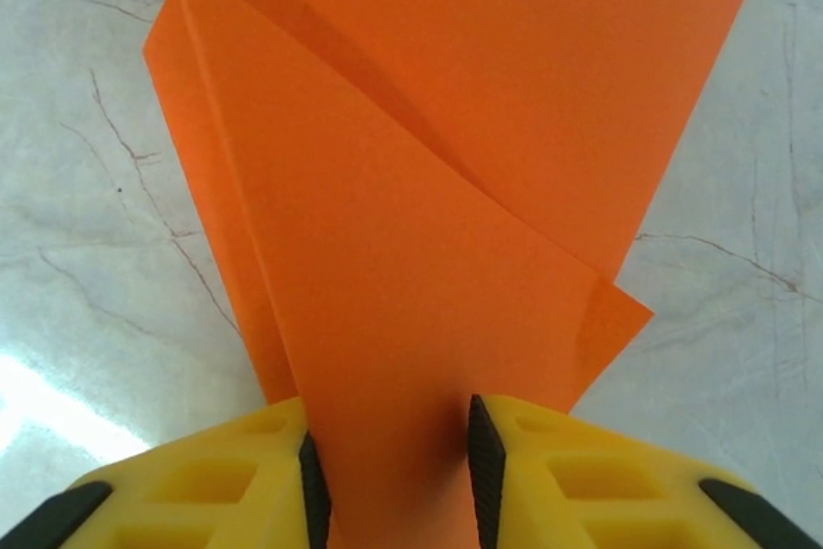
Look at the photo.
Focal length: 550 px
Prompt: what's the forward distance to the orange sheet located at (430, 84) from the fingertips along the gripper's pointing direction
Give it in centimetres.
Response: 3.1cm.

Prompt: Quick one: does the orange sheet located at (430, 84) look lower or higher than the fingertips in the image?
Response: Higher.

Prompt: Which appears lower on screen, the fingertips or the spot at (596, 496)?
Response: The spot at (596, 496).

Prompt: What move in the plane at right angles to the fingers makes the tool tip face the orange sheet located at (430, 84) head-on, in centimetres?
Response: Right 0.5cm and up 5.0cm.

